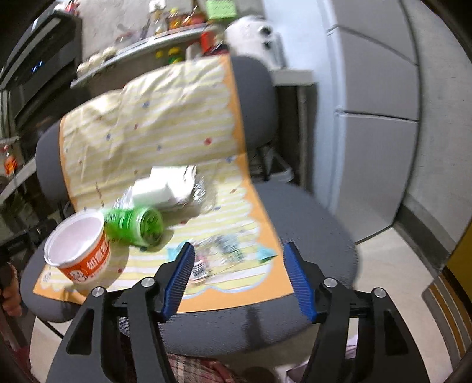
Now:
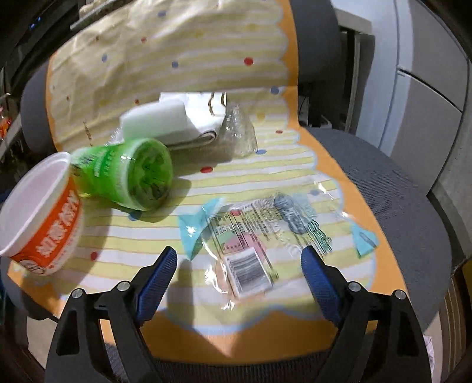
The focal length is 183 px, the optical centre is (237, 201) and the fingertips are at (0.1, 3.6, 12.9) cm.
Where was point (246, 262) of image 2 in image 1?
[198, 266]
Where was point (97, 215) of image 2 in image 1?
[118, 249]
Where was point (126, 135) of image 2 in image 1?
[134, 203]
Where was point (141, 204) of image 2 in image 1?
[147, 242]
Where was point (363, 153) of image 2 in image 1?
[289, 197]
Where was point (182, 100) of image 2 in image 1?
[166, 177]
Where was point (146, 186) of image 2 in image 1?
[149, 233]
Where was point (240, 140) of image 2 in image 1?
[205, 201]
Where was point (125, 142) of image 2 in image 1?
[135, 208]
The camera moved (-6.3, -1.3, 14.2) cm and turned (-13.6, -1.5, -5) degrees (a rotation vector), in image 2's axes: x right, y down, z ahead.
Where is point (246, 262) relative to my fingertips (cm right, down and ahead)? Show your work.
In image 1: (198, 266)
Lens distortion: too large to triangulate
Depth ≈ 12.8 cm
Right of the camera ≈ 0.6 cm
Down from the camera ≈ 4.5 cm
Offset = (right, down, depth) - fingertips = (0.6, 4.5, 12.8) - (0.1, 3.6, 12.9) = (0.5, 0.9, -0.1) cm
Between the fingers? yes
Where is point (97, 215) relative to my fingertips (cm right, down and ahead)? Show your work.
In image 1: (118, 249)
Lens distortion: too large to triangulate
Depth ≈ 16.6 cm
Right of the camera ≈ -16.4 cm
Down from the camera ≈ 1.6 cm
Offset = (right, down, depth) - fingertips = (-16.4, 1.6, 16.6) - (0.1, 3.6, 12.9) = (-16.5, -2.0, 3.7) cm
Between the fingers? no
